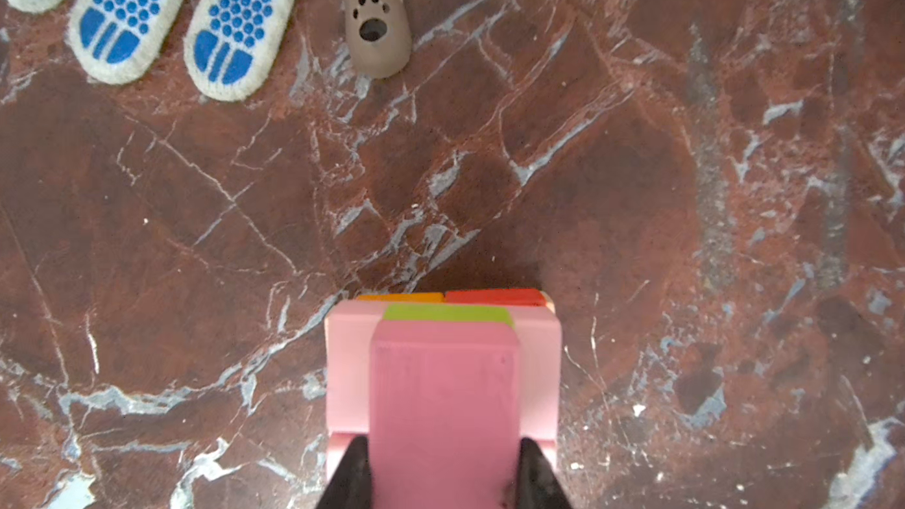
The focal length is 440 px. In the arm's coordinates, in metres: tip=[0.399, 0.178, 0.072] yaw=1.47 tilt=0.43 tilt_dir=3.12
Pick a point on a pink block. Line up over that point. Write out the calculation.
Pink block: at (441, 406)
Spot straight below the gripper: (433, 457)
Gap right in the picture ≈ 0.002 m
Gap up in the picture ≈ 0.015 m
Picture right, in the arm's axes = (cos(yaw), sin(yaw)) = (cos(1.47), sin(1.47)) = (0.101, 0.995)
Picture up, in the arm's axes = (-sin(yaw), cos(yaw)) = (-0.995, 0.101)
Move = gap right × picture right + gap up × picture up = 0.002 × (0.101, 0.995) + 0.015 × (-0.995, 0.101) = (-0.015, 0.004) m
Target = tip + move = (0.399, 0.178) + (-0.015, 0.004) = (0.384, 0.182) m
Length of the move = √((-0.015)² + 0.004²) = 0.016 m
Lined up already (within 0.02 m)? 0.016 < 0.02, so yes
